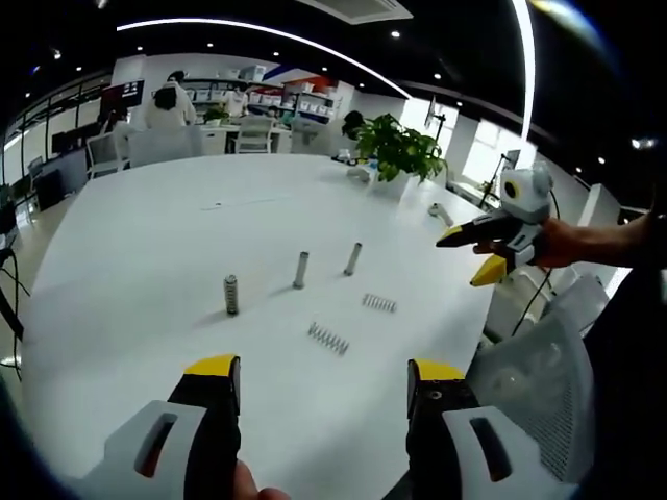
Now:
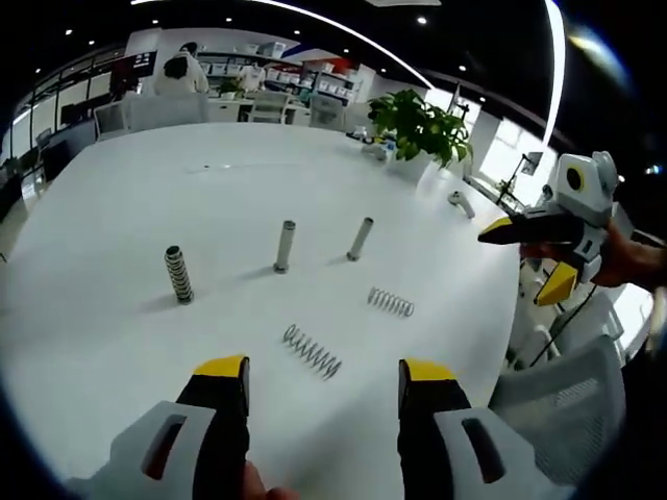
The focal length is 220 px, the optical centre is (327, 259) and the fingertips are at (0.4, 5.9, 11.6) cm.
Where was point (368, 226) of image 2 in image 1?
[358, 249]
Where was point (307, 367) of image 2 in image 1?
[326, 350]
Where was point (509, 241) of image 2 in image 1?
[461, 243]
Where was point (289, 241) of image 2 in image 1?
[304, 266]
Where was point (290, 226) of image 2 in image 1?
[304, 255]
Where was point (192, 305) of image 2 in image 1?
[238, 318]
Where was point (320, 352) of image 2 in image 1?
[335, 338]
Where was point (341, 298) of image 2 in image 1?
[344, 303]
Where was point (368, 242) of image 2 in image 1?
[359, 261]
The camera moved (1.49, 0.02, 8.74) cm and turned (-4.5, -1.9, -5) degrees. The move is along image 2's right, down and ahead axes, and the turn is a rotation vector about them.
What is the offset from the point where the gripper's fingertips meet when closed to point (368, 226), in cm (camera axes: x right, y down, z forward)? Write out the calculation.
Match in image 1: (358, 249)
Lens distortion: small
With the camera's turn undone = (358, 249) rotated by (4.5, 1.9, 5) degrees = (367, 235)
Parallax in y = 235 - 226 = 9 px, too small to triangulate
Estimated depth ≈ 24.8 cm
Right of the camera = (x - centre x) · depth / focal length = (368 - 327) · 24.8 / 220 = 4.6 cm
Down from the camera = (y - centre y) · depth / focal length = (226 - 259) · 24.8 / 220 = -3.7 cm
From the fingertips = (right, down, depth) - fingertips = (4.6, -3.7, 24.8) - (0.4, 5.9, 11.6) = (4.2, -9.6, 13.2) cm
Between the fingers? no
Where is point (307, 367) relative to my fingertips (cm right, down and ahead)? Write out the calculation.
Match in image 1: (326, 350)
Lens distortion: small
With the camera's turn undone = (326, 350) rotated by (4.5, 1.9, 5) degrees = (326, 330)
Parallax in y = 330 - 367 = -37 px
Pixels from centre = 330 - 259 = 71 px
Depth = (focal length · move down - pixels from centre · move ahead) / parallax = (220 · 0.02 - 71 · 8.74) / (-37) = (4.4 - 620.54) / (-37) = -616.14 / (-37) = 16.7 cm
Right of the camera ≈ -1.7 cm
Down from the camera ≈ 8.9 cm
From the fingertips = (right, down, depth) - fingertips = (-1.7, 8.9, 16.7) - (0.4, 5.9, 11.6) = (-2.1, 3.0, 5.1) cm
Between the fingers? no
